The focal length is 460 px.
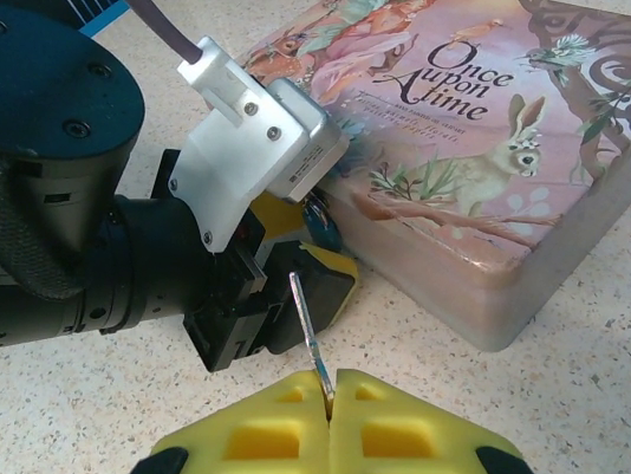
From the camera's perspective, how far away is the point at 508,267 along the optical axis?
17.9 cm

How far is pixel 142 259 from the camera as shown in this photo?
19.0 cm

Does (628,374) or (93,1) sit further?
(93,1)

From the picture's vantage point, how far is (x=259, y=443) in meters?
0.07

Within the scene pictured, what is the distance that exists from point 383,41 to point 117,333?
263 millimetres

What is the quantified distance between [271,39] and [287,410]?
308 mm

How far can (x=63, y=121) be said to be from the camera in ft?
0.39

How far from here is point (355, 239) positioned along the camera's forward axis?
0.26 m

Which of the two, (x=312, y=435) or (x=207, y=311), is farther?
(x=207, y=311)

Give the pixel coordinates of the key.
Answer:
(307, 332)

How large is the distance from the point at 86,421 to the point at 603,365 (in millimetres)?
291

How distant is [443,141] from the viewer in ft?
0.73

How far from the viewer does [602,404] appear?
214mm

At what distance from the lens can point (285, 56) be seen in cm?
31.3

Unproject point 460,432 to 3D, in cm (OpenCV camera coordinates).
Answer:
(2.1, 2.8, 6.8)

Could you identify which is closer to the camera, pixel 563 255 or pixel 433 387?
pixel 563 255

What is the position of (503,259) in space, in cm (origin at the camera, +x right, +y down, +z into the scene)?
(7.4, 0.9, 18.0)

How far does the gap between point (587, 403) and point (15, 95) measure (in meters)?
0.25
